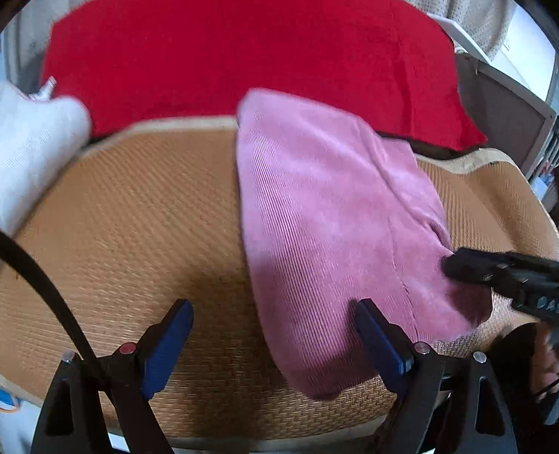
- what's the real distance the point at [442, 163] to the point at [219, 344]
No need to be exact.
- 68 cm.
- Estimate how far from the lens the point at [442, 163] is. No need to be exact.
- 51 cm.
- Which of the point at [357, 112] or the point at [219, 344] is the shorter distance from the camera?
- The point at [219, 344].
- Estimate the camera's range to the point at [300, 404]. No need to be exact.
- 14 cm.
- what depth is the point at [434, 163] at
No need to be exact.
- 49 cm.
